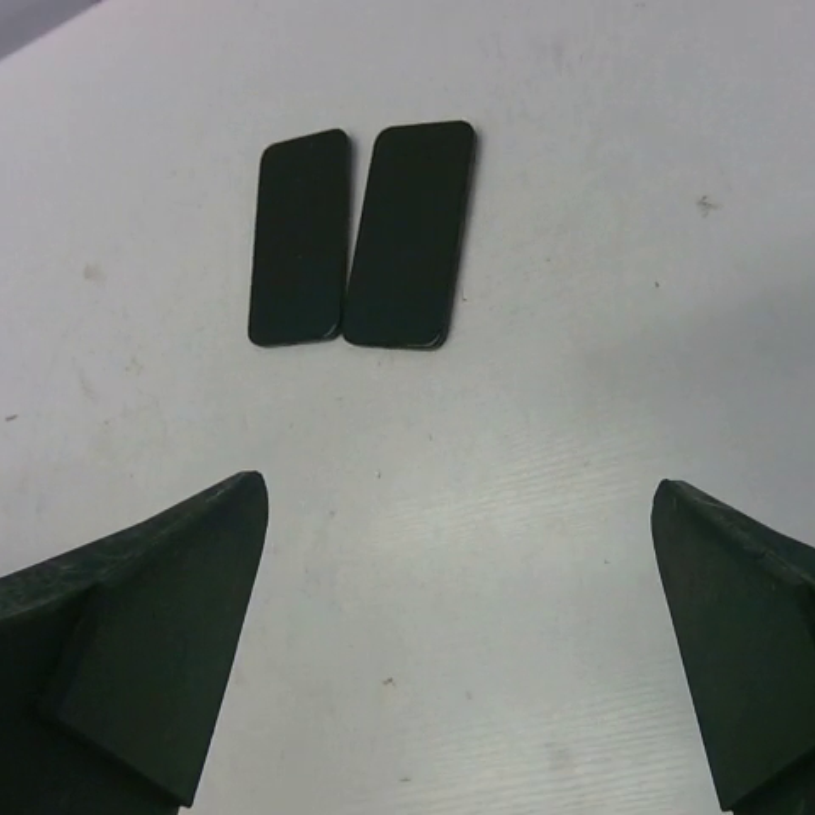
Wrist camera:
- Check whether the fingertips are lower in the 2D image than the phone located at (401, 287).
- Yes
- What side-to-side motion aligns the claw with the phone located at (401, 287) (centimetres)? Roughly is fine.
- Left: 4 centimetres
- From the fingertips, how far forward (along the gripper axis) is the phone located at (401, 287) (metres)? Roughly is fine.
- About 0.23 metres
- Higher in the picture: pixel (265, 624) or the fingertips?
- The fingertips
